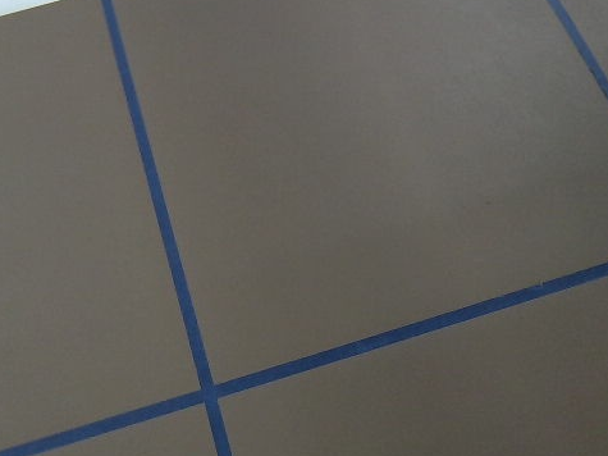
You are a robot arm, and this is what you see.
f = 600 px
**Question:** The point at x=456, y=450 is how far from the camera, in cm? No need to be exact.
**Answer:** 44

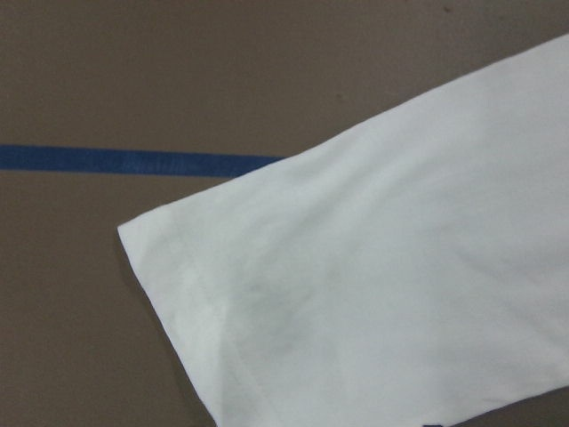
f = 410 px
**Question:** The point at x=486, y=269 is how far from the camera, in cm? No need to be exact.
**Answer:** 19

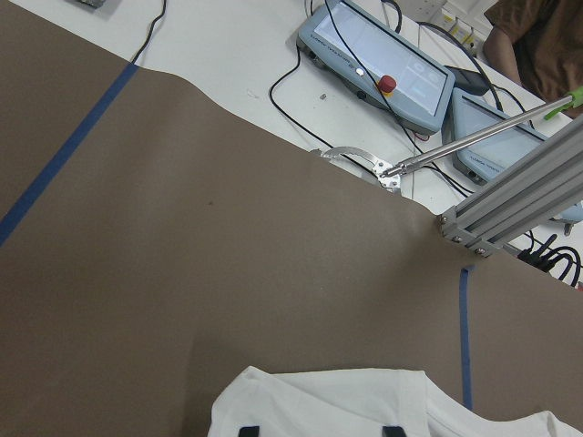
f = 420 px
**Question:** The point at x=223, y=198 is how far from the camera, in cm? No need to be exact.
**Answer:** 38

